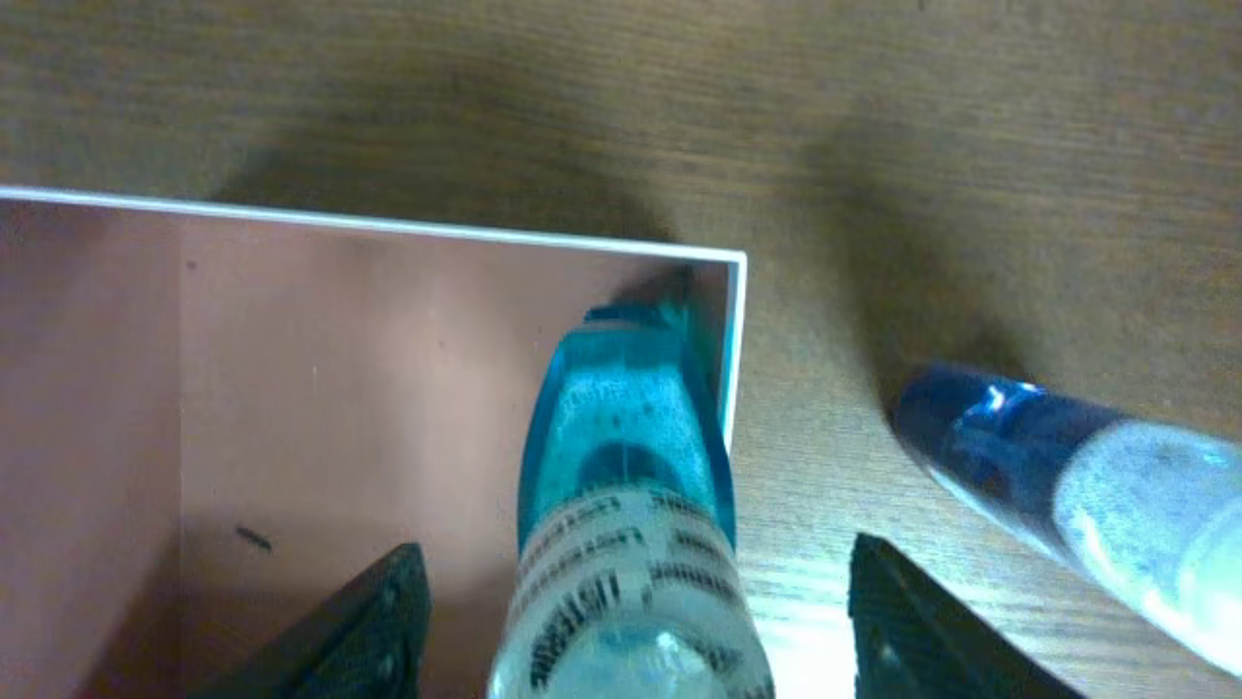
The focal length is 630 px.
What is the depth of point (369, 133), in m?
0.230
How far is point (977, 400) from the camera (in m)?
0.200
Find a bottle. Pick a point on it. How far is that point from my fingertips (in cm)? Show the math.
Where the fingertips would meet: pixel (613, 579), depth ≈ 9.5 cm
Bottle: pixel (1111, 486), depth ≈ 14.4 cm
Ahead = object depth − fingertip depth = 14.4 − 9.5 = 4.9 cm
Right of the fingertips ≈ 11.5 cm
Down from the fingertips ≈ -0.3 cm
Distance = √(ahead² + right² + down²) = √(4.9² + 11.5² + (-0.3)²) = 12.5 cm
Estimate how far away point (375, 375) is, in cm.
23.9
